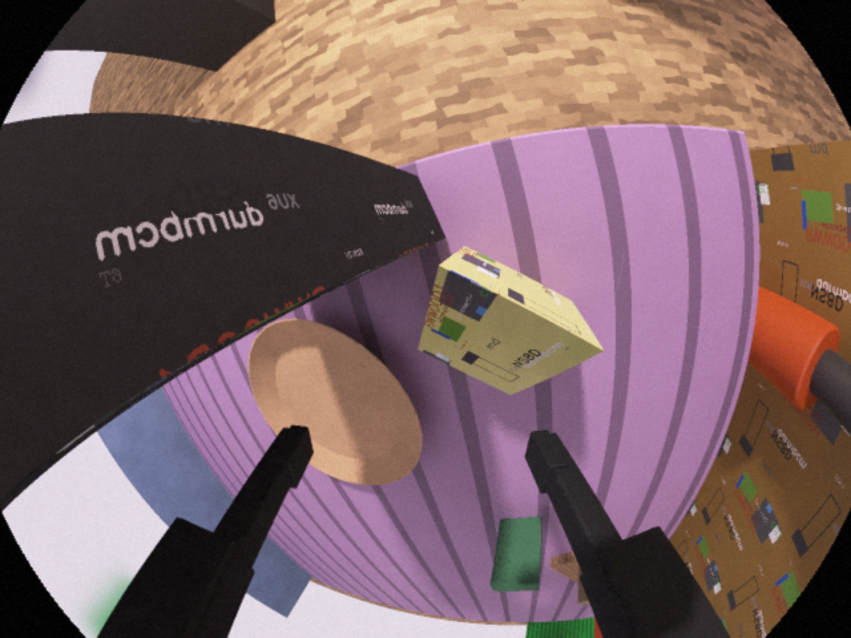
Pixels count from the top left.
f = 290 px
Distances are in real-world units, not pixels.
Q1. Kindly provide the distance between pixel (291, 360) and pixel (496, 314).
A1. Approximately 7.4 inches

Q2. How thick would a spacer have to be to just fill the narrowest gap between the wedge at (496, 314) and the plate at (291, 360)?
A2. Approximately 1.0 inches

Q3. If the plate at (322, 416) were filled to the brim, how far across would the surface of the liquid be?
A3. Approximately 6.7 inches

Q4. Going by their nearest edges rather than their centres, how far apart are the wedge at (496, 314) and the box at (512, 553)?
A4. Approximately 6.3 inches

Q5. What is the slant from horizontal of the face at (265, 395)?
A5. Approximately 34°

